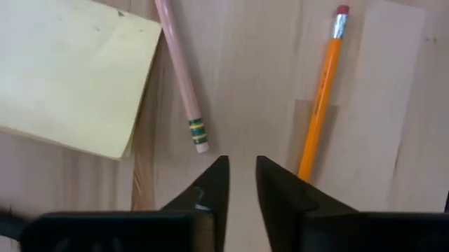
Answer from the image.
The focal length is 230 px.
- If you stuck a marker halfway between the pink pencil at (x=179, y=70) and the orange pencil at (x=320, y=105), which side of the marker would the orange pencil at (x=320, y=105) be on, left or right?
A: right B: left
- A: right
- Nudge the orange pencil at (x=320, y=105) a little rightward in the picture: are the pink pencil at (x=179, y=70) and the orange pencil at (x=320, y=105) then further apart or closer together?
A: closer together B: further apart
- B: further apart
